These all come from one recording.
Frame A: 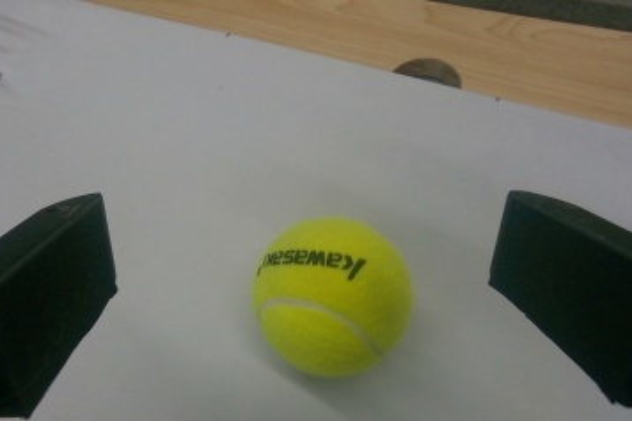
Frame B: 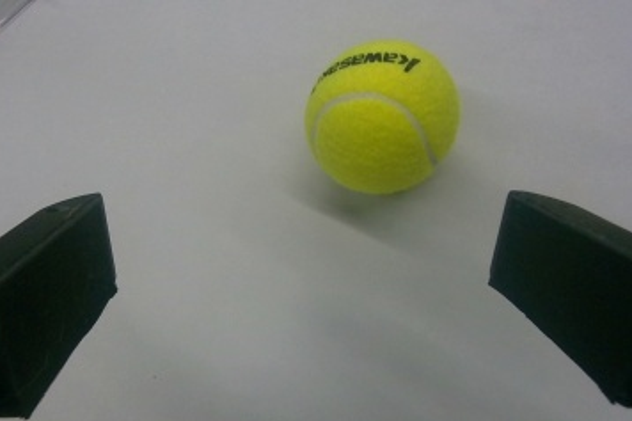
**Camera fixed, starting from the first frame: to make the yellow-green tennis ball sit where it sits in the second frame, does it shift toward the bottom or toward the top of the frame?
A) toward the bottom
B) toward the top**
B

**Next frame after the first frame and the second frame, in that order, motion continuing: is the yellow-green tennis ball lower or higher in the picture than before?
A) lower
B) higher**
B

